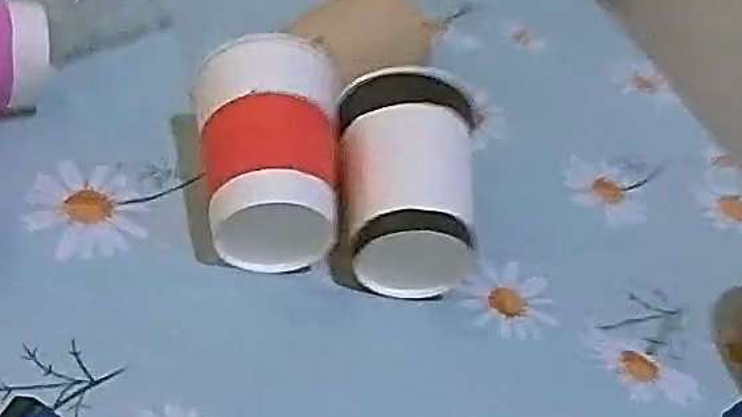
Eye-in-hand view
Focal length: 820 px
[INFO] width (the red-banded white paper cup located at (x=263, y=89)): 5.9 centimetres.
[INFO] the red-banded white paper cup located at (x=263, y=89) overall length: 11.0 centimetres.
[INFO] estimated depth of the black-banded white paper cup located at (x=404, y=119): 38.0 centimetres.
